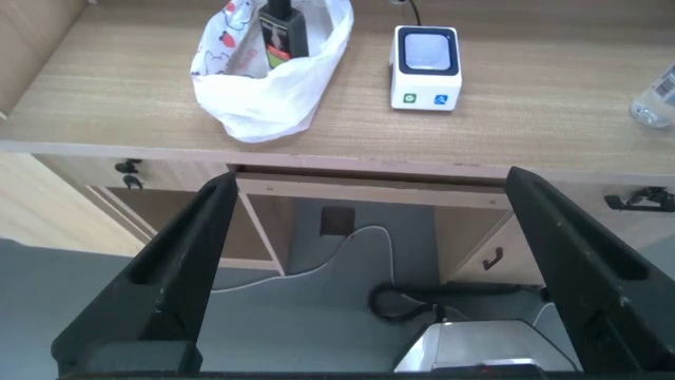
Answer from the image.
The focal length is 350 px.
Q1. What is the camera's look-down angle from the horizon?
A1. 59 degrees.

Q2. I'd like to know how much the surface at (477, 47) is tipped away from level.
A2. 0 degrees.

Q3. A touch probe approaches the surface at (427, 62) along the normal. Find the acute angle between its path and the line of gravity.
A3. 6 degrees.

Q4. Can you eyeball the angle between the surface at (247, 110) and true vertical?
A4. 16 degrees.

